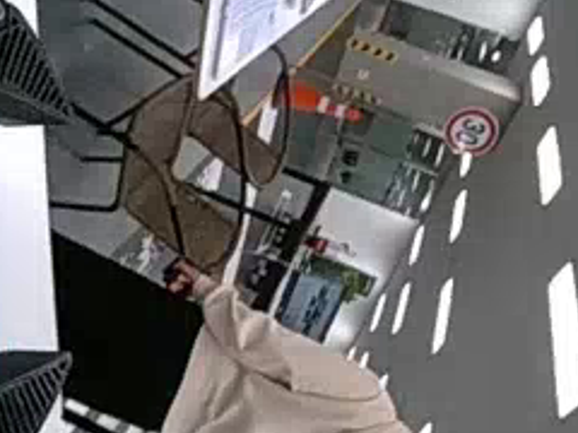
* **pixel 350,412 z-depth:** 1.18 meters
* **pixel 408,407 z-depth:** 6.38 meters
* **pixel 348,56 z-depth:** 7.84 meters
* **pixel 59,261 z-depth:** 1.31 meters
* **pixel 494,287 z-depth:** 5.32 meters
* **pixel 521,159 z-depth:** 6.29 meters
* **depth of pixel 83,229:** 2.41 meters
